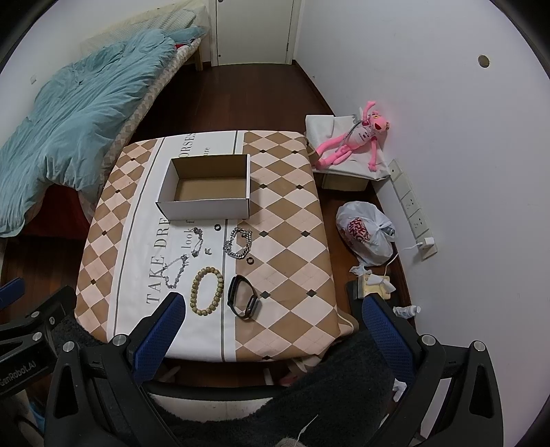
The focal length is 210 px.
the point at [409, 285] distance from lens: 29.0 inches.
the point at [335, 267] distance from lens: 34.1 inches.
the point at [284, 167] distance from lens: 19.7 inches.
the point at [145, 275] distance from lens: 14.0 inches.
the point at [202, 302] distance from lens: 13.7 inches.
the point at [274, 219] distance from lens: 17.0 inches.
